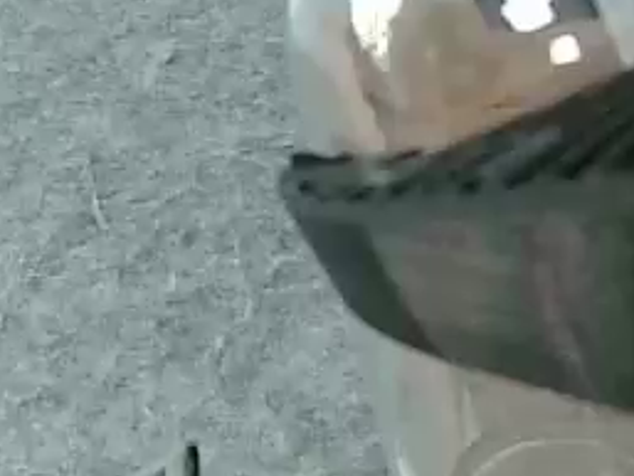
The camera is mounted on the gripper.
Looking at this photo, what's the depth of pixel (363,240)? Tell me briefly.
About 78 millimeters.
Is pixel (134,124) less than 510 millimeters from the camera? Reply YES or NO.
YES.
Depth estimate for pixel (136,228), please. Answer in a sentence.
The camera is 342 millimeters from pixel (136,228).
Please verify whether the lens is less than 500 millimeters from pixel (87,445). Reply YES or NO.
YES.
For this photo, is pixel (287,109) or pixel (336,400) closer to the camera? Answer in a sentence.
Pixel (336,400) is closer.
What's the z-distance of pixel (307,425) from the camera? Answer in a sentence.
The camera is 287 millimeters from pixel (307,425).
